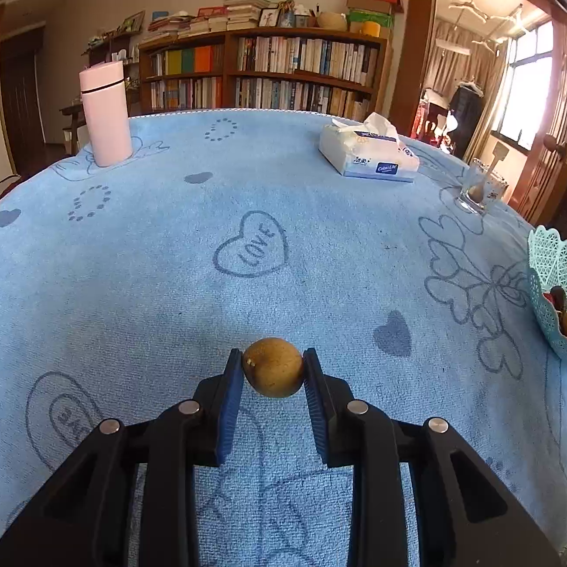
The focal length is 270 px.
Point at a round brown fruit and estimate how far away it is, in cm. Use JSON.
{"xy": [271, 363], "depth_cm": 10.6}
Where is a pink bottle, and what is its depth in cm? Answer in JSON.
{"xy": [117, 131], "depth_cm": 28.7}
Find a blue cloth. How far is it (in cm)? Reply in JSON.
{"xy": [90, 300], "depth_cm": 16.0}
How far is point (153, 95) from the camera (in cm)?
144.3
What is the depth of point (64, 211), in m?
0.21
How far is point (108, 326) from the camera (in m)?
0.15
